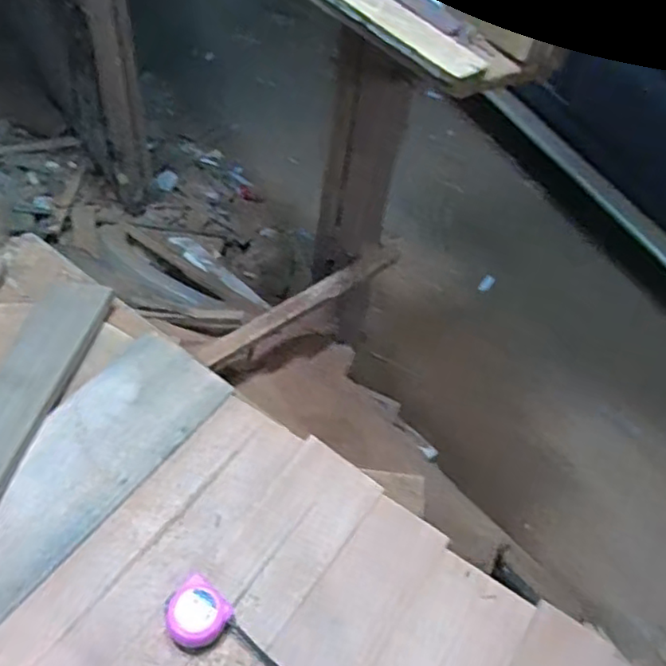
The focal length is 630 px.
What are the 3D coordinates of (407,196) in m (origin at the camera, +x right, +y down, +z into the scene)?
(0.278, -0.509, 2.350)

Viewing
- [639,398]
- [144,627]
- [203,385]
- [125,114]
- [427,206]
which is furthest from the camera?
[427,206]

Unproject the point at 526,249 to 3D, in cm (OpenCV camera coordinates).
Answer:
(70.0, -30.0, 227.7)

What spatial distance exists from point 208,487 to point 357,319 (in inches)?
28.58

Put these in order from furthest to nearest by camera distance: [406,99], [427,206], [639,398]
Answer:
[427,206], [639,398], [406,99]

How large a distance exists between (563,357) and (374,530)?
1.581 meters

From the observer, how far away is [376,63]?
1026 millimetres

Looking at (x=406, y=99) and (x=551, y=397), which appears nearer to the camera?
(x=406, y=99)

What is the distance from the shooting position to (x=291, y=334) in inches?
53.68

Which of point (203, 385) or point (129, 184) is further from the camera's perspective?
point (129, 184)

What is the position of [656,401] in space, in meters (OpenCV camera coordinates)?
(1.078, 0.229, 2.100)

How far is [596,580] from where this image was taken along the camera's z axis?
1.761 m

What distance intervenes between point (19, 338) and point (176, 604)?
1.647ft

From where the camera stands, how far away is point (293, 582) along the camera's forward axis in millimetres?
773

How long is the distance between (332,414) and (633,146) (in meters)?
1.427

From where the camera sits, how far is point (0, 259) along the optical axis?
1096mm

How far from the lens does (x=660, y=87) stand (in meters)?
1.953

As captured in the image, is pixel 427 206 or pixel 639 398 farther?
pixel 427 206

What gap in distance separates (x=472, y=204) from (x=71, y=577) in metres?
1.915

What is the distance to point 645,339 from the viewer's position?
2.119m

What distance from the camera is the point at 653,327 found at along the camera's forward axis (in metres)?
2.108

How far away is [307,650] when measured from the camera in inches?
28.68

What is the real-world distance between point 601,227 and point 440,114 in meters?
0.681
